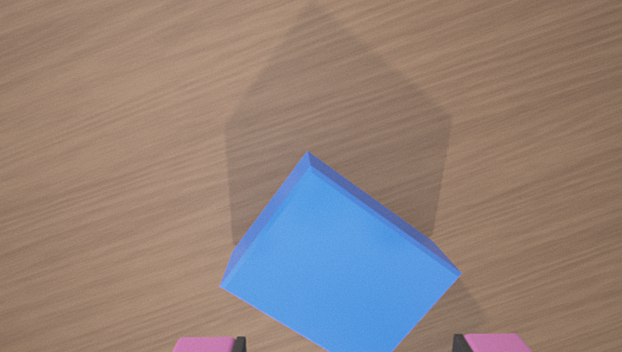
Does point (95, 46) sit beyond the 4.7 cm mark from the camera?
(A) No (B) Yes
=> (B)
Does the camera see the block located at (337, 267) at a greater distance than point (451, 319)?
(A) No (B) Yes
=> (A)
